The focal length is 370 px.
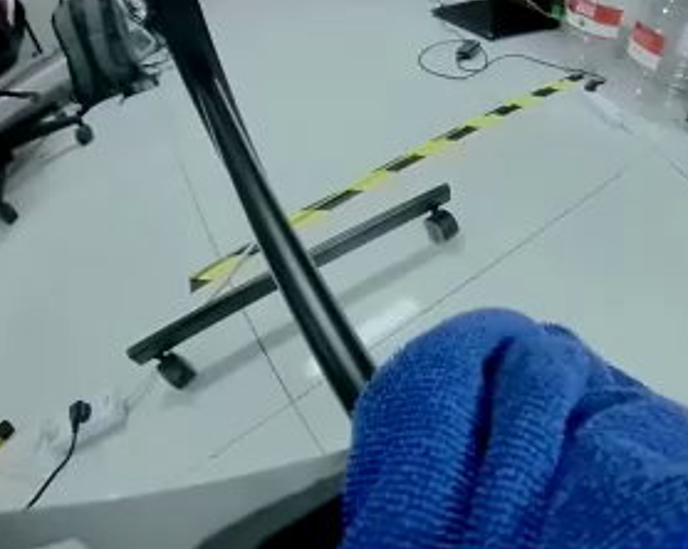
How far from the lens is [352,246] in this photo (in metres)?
0.582

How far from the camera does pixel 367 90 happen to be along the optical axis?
3.279 ft

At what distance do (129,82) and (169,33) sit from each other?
138.6cm

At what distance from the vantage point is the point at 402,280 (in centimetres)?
60.7

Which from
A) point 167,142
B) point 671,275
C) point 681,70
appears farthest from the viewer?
point 167,142

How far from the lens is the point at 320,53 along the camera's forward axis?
1223 mm

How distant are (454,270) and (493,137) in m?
0.396

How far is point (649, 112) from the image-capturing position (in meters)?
0.743

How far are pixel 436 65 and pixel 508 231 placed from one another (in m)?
0.698

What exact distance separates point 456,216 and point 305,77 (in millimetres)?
756

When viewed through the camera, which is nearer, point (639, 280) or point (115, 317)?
point (639, 280)

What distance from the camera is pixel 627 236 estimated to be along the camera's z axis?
1.814 ft

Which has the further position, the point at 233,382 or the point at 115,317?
the point at 115,317

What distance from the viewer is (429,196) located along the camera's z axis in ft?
1.911

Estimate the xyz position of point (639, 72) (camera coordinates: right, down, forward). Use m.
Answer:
(0.745, -0.550, 0.713)

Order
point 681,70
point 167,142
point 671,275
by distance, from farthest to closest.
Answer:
point 167,142, point 681,70, point 671,275

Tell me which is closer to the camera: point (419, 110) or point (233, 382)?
point (233, 382)

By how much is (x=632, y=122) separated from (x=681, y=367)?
26.95 inches

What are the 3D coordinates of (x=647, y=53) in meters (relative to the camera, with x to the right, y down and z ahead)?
(0.708, -0.564, 0.641)

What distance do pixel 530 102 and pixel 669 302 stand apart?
2.100 ft

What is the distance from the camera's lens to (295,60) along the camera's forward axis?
1.219m

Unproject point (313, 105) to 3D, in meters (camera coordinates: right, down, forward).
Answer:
(-0.098, -0.458, 0.998)

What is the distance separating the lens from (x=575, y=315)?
496 mm
